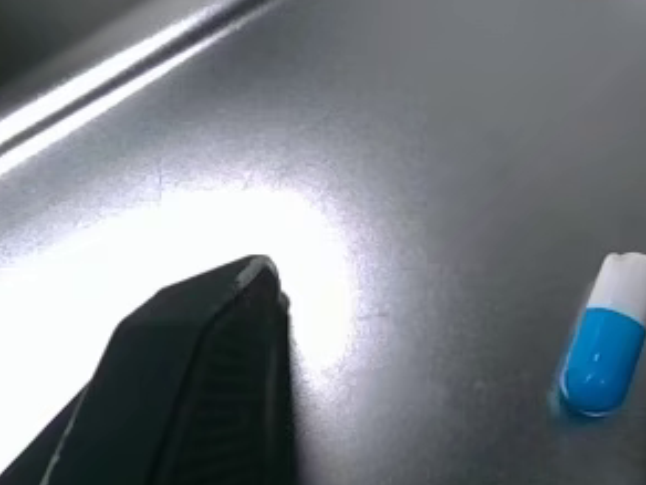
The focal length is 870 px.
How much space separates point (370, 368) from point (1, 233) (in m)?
0.05

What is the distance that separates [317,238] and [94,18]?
41 mm

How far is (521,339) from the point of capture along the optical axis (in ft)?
0.33

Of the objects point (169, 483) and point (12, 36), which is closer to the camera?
point (169, 483)

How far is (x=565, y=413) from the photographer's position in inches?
3.75

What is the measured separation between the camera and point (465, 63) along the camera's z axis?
0.12 metres

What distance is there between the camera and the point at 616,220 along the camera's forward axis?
0.344ft

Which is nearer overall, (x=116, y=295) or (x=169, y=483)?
(x=169, y=483)

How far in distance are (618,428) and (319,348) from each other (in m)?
0.04

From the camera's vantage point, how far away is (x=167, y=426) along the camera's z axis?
0.07 meters

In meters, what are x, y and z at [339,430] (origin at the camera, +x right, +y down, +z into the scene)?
(0.002, 0.021, 0.097)

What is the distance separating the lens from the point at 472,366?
3.88 inches

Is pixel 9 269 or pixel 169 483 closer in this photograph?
pixel 169 483

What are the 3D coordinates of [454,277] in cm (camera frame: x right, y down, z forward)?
(1.6, 0.4, 10.3)

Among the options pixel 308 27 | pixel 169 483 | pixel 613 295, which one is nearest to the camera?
pixel 169 483

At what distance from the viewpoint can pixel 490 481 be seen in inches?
3.66

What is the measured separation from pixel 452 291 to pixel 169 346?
0.04 m

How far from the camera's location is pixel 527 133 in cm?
11.1

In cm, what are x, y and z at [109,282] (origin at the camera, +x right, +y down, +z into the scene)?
(-2.5, 0.5, 10.6)

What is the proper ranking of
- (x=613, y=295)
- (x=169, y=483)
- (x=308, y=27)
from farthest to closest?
(x=308, y=27)
(x=613, y=295)
(x=169, y=483)

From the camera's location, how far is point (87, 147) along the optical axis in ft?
0.38

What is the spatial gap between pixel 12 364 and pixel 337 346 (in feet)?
0.12

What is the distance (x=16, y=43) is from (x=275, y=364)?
0.05 metres
